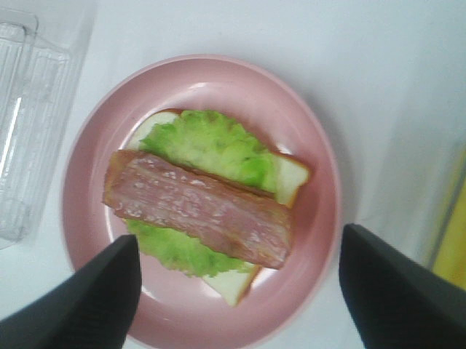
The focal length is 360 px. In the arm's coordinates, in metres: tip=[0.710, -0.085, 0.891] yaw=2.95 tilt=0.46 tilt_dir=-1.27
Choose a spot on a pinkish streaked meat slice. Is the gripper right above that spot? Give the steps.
Pinkish streaked meat slice: pixel (243, 225)
Spot straight below the gripper: (269, 218)
Gap right in the picture ≈ -0.017 m
Gap up in the picture ≈ -0.005 m
Picture right, in the arm's axes = (cos(yaw), sin(yaw)) = (cos(2.95), sin(2.95)) = (-0.982, 0.190)
Picture up, in the arm's axes = (-sin(yaw), cos(yaw)) = (-0.190, -0.982)
Move = gap right × picture right + gap up × picture up = -0.017 × (-0.982, 0.190) + (-0.005) × (-0.190, -0.982) = (0.018, 0.002) m
Target = tip + move = (0.710, -0.085) + (0.018, 0.002) = (0.728, -0.083) m
Length of the move = √(0.018² + 0.002²) = 0.018 m
Lined up (within 0.02 m)? 0.018 < 0.02, so yes
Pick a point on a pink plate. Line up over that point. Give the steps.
Pink plate: pixel (182, 314)
Spot straight below the gripper: (269, 218)
Gap right in the picture ≈ -0.069 m
Gap up in the picture ≈ -0.076 m
Picture right, in the arm's axes = (cos(yaw), sin(yaw)) = (cos(2.95), sin(2.95)) = (-0.982, 0.190)
Picture up, in the arm's axes = (-sin(yaw), cos(yaw)) = (-0.190, -0.982)
Move = gap right × picture right + gap up × picture up = -0.069 × (-0.982, 0.190) + (-0.076) × (-0.190, -0.982) = (0.082, 0.062) m
Target = tip + move = (0.710, -0.085) + (0.082, 0.062) = (0.792, -0.023) m
Length of the move = √(0.082² + 0.062²) = 0.103 m
Lined up before moving (within 0.02 m)? 0.103 ≥ 0.02, so no
